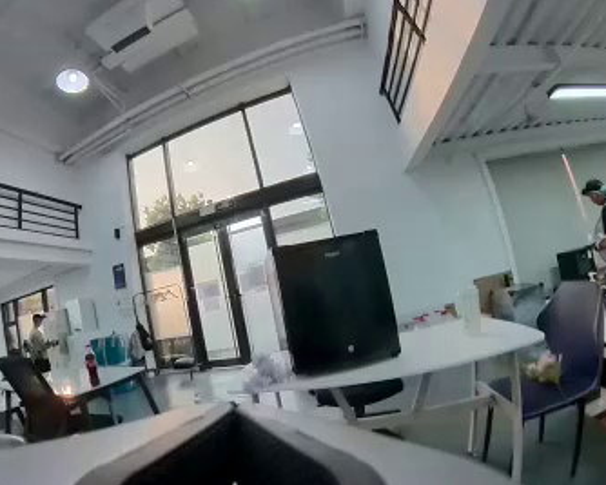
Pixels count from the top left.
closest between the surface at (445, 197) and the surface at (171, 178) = surface at (445, 197)
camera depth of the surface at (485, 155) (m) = 4.03
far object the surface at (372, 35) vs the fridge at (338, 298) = surface at (372, 35)
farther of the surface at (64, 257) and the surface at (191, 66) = surface at (191, 66)
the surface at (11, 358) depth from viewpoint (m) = 0.88
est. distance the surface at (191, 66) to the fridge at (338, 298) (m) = 5.48
